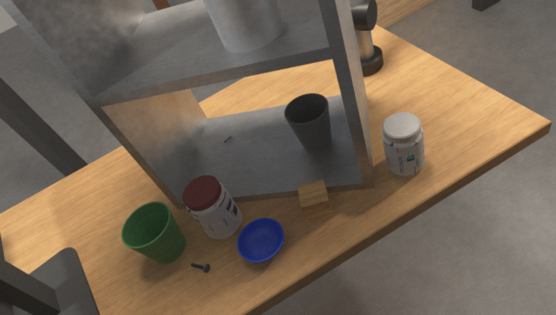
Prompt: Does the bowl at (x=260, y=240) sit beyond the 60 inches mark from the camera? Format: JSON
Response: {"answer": false}

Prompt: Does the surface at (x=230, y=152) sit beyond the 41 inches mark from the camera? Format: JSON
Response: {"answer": false}

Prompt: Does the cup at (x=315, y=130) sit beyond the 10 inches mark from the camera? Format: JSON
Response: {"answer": true}

